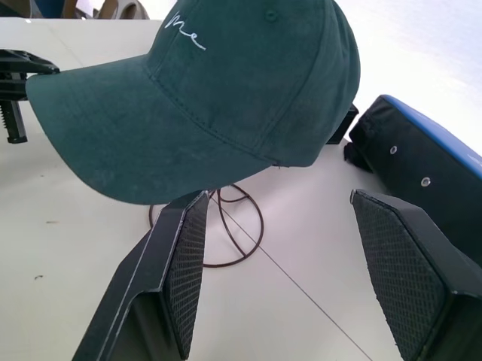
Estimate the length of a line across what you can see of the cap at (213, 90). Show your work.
Actual size ≈ 23.1 cm
Endpoints: (46, 134), (358, 53)
Apparent size = √((358 − 46)² + (134 − 53)²) = 322 px
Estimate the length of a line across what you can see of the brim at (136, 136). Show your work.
Actual size ≈ 8.1 cm
Endpoints: (93, 188), (169, 99)
Apparent size = √((169 − 93)² + (188 − 99)²) = 117 px
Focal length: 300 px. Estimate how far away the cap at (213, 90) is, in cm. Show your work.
Depth = focal length × actual size ÷ apparent size = 300 × 23.1 ÷ 322 = 21.5 cm
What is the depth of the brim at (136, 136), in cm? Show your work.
Depth = focal length × actual size ÷ apparent size = 300 × 8.1 ÷ 117 = 20.8 cm
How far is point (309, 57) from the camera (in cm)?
19.6
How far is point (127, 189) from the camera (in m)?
0.194
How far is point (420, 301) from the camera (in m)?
0.064
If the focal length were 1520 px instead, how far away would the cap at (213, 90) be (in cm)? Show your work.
Depth = focal length × actual size ÷ apparent size = 1520 × 23.1 ÷ 322 = 109.0 cm
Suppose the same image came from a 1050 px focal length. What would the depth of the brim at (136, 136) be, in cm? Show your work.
Depth = focal length × actual size ÷ apparent size = 1050 × 8.1 ÷ 117 = 72.7 cm
